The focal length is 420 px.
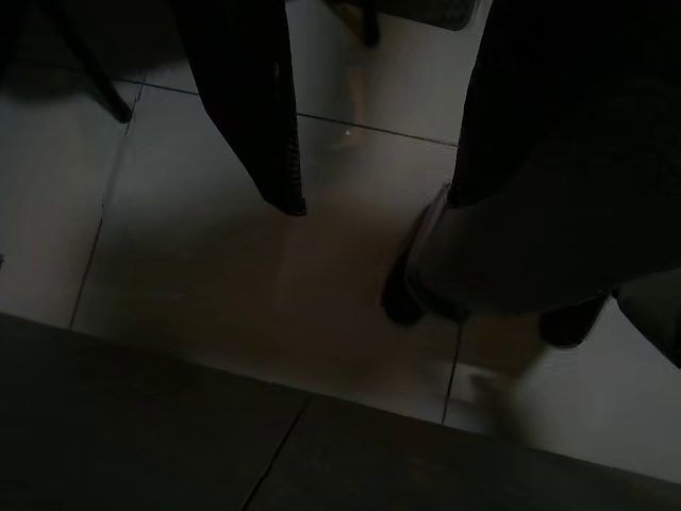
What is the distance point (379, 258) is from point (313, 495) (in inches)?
14.39

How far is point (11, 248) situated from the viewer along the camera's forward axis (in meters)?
0.622

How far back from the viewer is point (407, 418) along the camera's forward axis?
21.58 inches

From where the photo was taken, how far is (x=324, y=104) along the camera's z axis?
2.038 feet

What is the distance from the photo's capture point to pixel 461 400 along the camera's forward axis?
565mm

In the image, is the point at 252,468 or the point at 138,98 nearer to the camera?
the point at 252,468

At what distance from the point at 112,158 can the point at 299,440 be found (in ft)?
1.662

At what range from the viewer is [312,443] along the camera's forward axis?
0.373 metres

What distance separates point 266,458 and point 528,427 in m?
0.398

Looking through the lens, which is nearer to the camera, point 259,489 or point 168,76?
point 259,489

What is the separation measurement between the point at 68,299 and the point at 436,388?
545 millimetres

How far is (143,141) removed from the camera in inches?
24.59

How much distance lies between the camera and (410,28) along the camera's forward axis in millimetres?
625

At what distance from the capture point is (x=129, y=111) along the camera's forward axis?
0.627m

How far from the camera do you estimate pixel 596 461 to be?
54.5 centimetres

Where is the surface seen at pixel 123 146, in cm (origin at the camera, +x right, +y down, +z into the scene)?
(-32.4, -17.6, 62.6)

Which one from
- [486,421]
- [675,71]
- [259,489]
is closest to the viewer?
[675,71]

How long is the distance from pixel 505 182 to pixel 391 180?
525mm

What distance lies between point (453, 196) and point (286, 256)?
1.661 feet

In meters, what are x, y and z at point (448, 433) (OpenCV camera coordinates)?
(0.134, 0.210, 0.518)

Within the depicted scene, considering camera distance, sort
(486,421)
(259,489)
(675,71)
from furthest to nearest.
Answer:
1. (486,421)
2. (259,489)
3. (675,71)

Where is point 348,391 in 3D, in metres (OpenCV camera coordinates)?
(0.011, 0.174, 0.575)

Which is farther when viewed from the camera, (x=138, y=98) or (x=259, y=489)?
(x=138, y=98)
